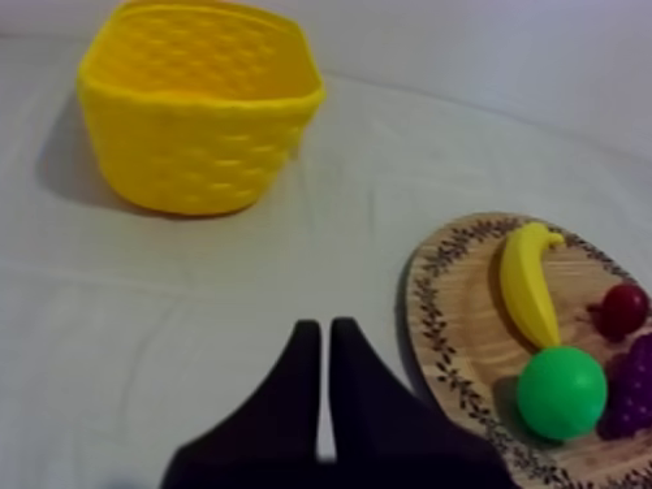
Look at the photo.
Q1. Which sits in front relative to the camera, the green pear at (560, 392) or the small red fruit at (624, 308)?
A1. the green pear

Q2. Report the depth value at point (461, 286). A rough figure will do.
A2. approximately 42cm

Q3. Estimate the depth separation of the banana at (527, 281) relative to the yellow basket at (201, 111). A rough figure will do.
A3. approximately 7cm

Q4. How much farther than the round wooden board at (450, 350) is point (423, 269) from the camera? A rough figure will do.
A4. approximately 6cm

